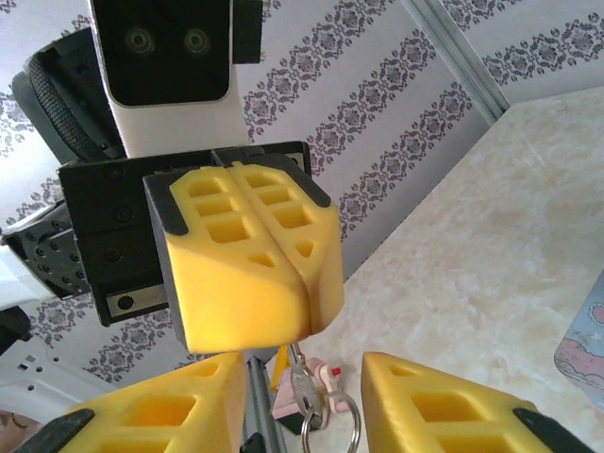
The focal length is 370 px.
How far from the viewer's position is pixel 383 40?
2.359 feet

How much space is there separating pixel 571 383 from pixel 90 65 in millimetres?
406

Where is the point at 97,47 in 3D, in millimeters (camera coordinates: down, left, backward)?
(-56, 63, -113)

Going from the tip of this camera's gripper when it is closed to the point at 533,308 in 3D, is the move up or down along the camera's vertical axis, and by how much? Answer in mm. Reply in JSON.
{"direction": "down", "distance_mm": 45}

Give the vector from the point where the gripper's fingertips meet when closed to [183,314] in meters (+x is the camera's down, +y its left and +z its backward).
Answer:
(-0.013, 0.032, -0.004)

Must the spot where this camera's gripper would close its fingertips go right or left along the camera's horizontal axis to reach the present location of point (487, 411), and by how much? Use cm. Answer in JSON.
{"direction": "right", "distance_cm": 3.1}

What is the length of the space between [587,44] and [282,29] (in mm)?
487

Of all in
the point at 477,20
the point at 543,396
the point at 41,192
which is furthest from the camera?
the point at 477,20

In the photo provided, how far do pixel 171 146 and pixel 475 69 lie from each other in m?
0.782

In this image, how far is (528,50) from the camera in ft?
2.078

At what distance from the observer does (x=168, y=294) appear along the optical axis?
0.115 metres

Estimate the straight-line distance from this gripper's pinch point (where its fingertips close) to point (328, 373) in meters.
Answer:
0.427

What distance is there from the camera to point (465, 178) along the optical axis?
0.661 meters

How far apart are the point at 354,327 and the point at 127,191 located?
50.6cm

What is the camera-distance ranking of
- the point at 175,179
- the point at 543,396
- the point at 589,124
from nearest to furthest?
the point at 175,179, the point at 543,396, the point at 589,124

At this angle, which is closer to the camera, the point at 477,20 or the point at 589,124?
the point at 589,124

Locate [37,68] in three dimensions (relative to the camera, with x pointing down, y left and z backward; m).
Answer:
(-0.078, 0.127, -0.176)

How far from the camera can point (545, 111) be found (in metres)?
0.623

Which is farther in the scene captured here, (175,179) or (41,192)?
(41,192)

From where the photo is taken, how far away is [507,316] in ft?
1.296

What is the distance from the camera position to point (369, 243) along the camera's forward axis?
2.573ft

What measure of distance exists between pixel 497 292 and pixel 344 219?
377 millimetres

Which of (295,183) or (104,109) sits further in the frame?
(104,109)

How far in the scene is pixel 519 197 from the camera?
1.695ft

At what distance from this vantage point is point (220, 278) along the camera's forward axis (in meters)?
0.089

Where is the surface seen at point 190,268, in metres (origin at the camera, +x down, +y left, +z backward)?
(0.009, 0.027, -0.091)

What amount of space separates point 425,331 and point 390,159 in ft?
1.333
